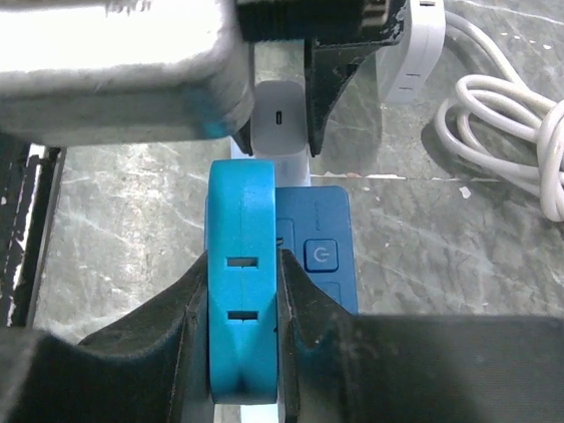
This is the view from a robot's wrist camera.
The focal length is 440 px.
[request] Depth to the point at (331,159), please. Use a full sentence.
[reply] The camera's distance to the point at (331,159) comes out to 10.9 in.
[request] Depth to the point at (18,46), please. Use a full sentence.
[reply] The camera's distance to the point at (18,46) comes out to 1.9 in.
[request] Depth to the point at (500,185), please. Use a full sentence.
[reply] The camera's distance to the point at (500,185) comes out to 10.8 in.
